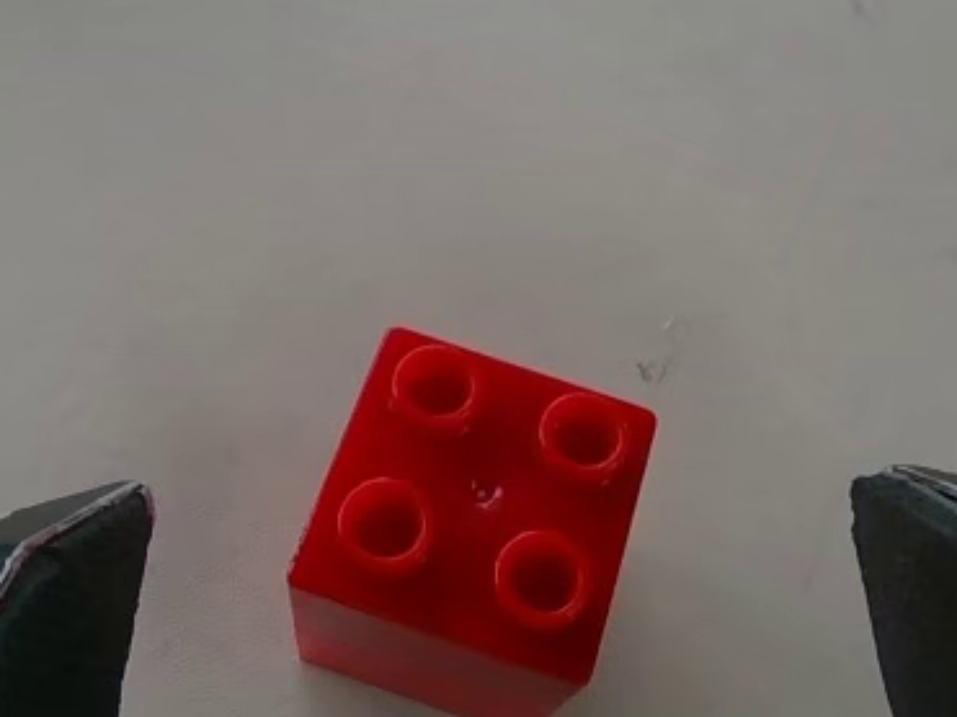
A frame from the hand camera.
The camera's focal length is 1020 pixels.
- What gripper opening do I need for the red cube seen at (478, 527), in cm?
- 3.1 centimetres
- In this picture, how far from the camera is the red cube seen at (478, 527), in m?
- 0.100 metres
